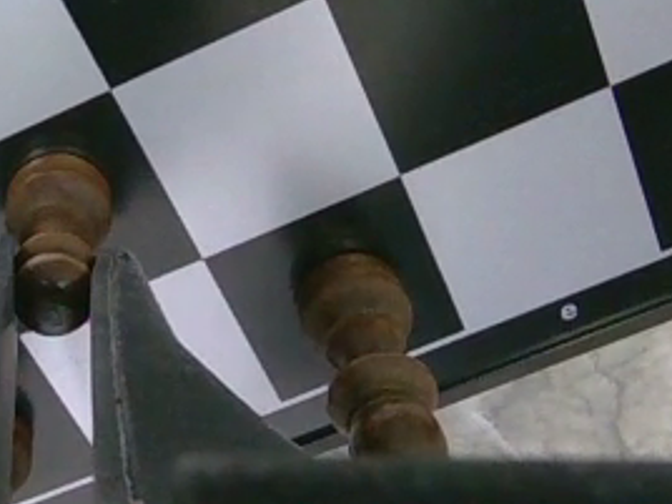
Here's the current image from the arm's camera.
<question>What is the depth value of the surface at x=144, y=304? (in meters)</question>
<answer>Around 0.116 m</answer>
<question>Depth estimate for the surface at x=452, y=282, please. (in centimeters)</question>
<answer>Around 17.6 cm</answer>
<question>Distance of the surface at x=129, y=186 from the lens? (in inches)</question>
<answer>Around 6.1 in</answer>
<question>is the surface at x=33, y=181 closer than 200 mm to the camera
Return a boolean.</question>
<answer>True</answer>
